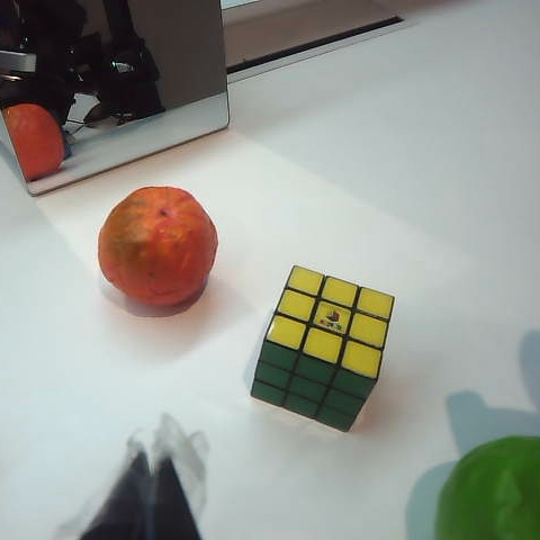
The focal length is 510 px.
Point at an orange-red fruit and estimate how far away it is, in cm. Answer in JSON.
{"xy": [158, 246], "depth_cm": 28.9}
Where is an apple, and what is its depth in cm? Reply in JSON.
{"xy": [498, 494], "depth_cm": 22.8}
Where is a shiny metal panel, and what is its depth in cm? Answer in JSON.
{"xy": [169, 68], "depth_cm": 41.8}
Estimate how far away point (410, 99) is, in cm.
53.0
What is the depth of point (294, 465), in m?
0.273
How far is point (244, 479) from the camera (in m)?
0.266
